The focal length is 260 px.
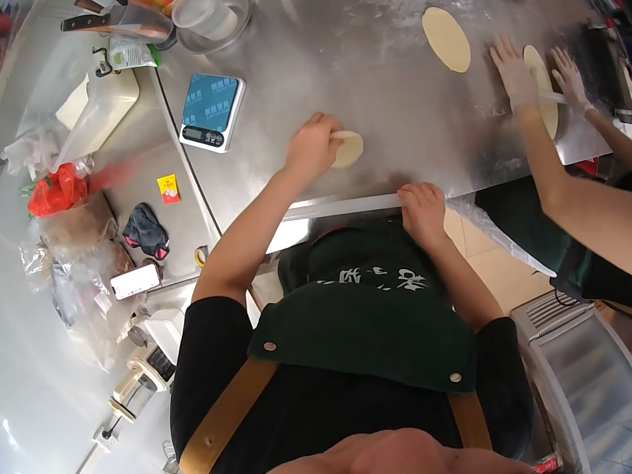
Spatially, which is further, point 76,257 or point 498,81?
point 76,257

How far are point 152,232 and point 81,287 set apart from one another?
1.015 feet

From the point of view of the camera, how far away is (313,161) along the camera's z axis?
36.5 centimetres

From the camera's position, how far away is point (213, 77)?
45.5 centimetres

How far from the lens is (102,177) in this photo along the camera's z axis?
636mm

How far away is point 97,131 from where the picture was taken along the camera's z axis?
47.3 cm

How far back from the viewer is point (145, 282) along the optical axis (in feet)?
2.162

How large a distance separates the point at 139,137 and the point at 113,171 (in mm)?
180

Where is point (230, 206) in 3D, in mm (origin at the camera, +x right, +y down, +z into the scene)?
(-201, -73, 592)

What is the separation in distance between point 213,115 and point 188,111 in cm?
7.2

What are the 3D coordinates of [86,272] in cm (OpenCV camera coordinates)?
(-68.0, 9.8, 54.3)

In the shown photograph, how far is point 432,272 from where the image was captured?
38.0cm

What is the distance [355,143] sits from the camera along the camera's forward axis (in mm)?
445

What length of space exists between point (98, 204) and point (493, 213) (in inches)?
46.18

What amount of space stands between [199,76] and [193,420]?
24.08 inches

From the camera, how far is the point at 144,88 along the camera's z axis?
0.493m

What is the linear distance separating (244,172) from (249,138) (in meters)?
0.078

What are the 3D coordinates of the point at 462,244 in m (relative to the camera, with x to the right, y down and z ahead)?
(0.812, 0.035, 1.282)

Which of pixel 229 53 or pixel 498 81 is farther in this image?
pixel 229 53

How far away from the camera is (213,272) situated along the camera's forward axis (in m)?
0.345

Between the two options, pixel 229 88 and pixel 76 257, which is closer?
pixel 229 88
